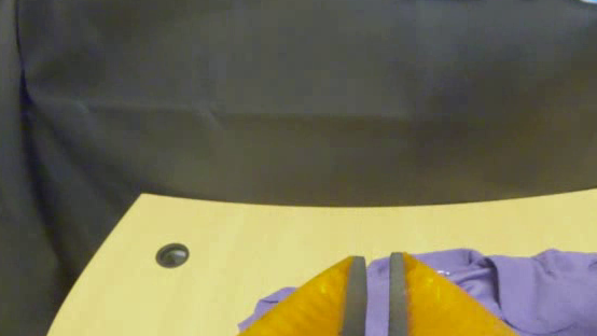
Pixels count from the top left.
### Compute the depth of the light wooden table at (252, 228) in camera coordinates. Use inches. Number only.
21.9

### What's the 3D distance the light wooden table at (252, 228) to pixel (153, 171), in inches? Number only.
10.7

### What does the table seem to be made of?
Light wood or wood laminate

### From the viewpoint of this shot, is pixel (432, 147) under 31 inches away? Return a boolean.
true

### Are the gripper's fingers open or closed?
The gripper is slightly open, with a narrow gap between its fingers.

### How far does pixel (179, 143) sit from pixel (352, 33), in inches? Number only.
15.0

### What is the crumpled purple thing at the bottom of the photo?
It looks like a piece of purple fabric, probably a garment.

